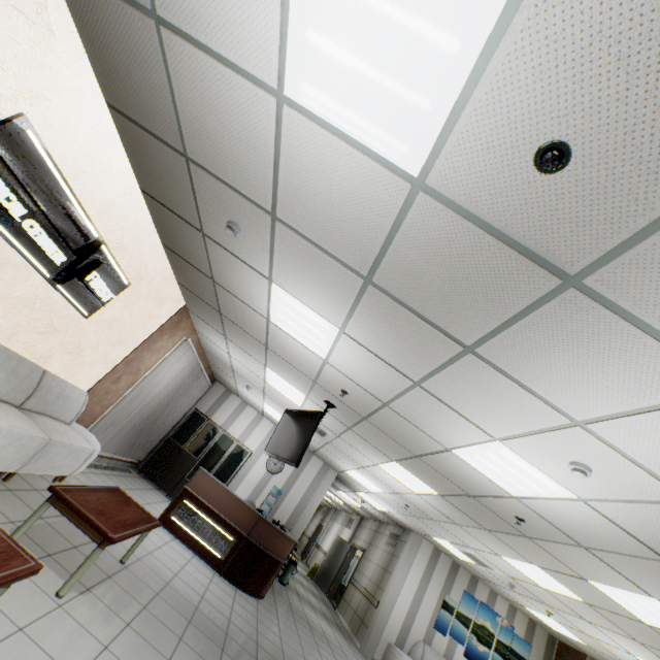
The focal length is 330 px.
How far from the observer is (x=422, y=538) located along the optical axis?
1018cm

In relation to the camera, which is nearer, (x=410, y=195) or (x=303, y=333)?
(x=410, y=195)

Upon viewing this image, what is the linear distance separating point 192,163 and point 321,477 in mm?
9683

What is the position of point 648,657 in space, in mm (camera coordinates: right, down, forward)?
(5747, 5914, 5961)

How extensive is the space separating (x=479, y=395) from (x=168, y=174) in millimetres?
3764

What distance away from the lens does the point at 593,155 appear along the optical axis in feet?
4.50

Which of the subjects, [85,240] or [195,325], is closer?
[85,240]

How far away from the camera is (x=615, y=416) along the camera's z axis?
7.67ft

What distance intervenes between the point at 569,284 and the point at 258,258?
2.78 m

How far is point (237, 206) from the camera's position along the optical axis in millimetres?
3090

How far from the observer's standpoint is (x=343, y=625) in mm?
10438

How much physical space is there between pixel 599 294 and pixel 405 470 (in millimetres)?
5189

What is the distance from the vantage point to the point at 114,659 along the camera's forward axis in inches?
101

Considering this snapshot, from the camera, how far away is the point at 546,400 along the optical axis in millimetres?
2629

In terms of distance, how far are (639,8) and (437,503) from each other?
7160mm

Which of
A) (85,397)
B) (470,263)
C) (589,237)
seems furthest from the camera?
(85,397)

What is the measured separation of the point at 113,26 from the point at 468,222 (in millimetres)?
2840

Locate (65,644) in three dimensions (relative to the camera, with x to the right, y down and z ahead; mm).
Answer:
(-1907, 2264, 2379)

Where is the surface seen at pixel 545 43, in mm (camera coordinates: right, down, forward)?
(796, -1059, 1222)

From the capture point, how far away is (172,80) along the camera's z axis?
2410 mm

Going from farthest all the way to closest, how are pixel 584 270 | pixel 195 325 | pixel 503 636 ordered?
pixel 503 636, pixel 195 325, pixel 584 270

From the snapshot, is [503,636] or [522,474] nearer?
[522,474]

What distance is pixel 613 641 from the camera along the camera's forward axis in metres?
6.54
